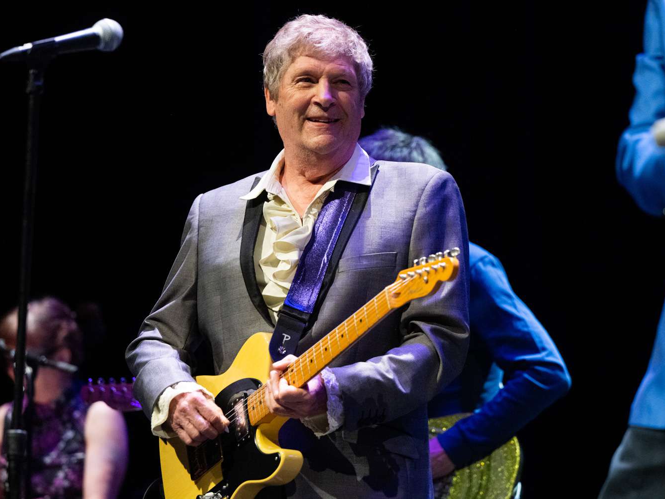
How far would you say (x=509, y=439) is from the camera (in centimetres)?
776

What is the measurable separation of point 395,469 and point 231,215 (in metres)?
1.31

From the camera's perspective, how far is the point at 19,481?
4.77 metres

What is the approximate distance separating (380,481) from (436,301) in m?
0.53

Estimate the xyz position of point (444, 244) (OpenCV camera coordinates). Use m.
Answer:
(0.33, -0.02, 5.39)

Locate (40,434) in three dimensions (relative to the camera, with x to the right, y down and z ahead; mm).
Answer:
(-1491, 944, 9283)

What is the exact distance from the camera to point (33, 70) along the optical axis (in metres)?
5.18

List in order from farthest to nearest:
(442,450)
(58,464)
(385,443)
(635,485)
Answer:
(58,464) > (442,450) > (385,443) > (635,485)

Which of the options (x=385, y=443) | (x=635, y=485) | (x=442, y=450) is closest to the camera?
(x=635, y=485)

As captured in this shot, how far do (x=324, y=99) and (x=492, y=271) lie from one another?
2455mm

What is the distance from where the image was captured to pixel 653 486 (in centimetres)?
349

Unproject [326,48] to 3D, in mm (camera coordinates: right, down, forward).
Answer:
(-21, -645, 5824)

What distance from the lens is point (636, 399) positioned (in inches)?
144

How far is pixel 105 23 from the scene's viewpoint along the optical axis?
5.32m

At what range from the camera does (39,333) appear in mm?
9814

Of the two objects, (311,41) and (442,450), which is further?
(442,450)

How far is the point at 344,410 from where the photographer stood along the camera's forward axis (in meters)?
4.77

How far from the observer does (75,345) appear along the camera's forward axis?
1003cm

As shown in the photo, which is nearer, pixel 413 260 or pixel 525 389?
pixel 413 260

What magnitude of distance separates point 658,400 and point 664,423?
6 cm

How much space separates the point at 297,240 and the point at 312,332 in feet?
1.43

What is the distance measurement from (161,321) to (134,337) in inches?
200

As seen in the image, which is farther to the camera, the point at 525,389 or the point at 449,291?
the point at 525,389
